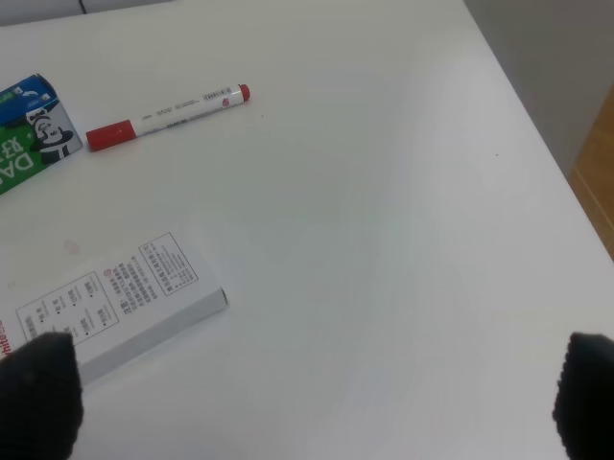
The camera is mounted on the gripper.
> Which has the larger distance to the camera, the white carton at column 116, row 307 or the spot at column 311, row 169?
The spot at column 311, row 169.
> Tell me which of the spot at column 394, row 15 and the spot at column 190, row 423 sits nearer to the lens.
The spot at column 190, row 423.
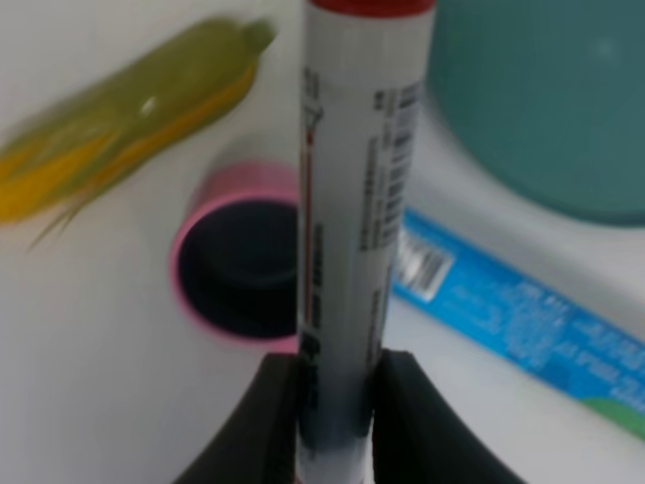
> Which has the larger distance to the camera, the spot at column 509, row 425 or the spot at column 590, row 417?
The spot at column 509, row 425.
